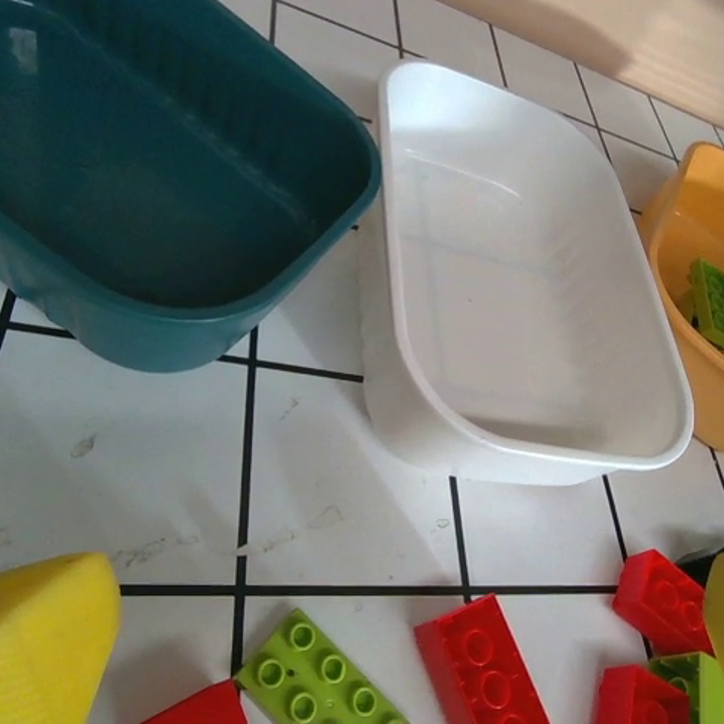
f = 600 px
Prompt: where's the red lego at column 480, row 664 from the tool tip, lateral vertical and depth
No need to be exact.
Response: 0.03 m right; 0.13 m down; 0.09 m forward

Prompt: Estimate the left/right move needed to align the gripper with the green lego at column 306, row 679. No need to be exact.
Response: 0.04 m left

Prompt: how much up/down does the arm need to go, in the end effector's frame, to face the green lego at column 306, row 679 straight on
No need to be exact.
Response: 0.12 m down

Prompt: Tell me how much farther the gripper must advance to line up with the green lego at column 306, row 679. No need to be exact.
Response: 0.07 m

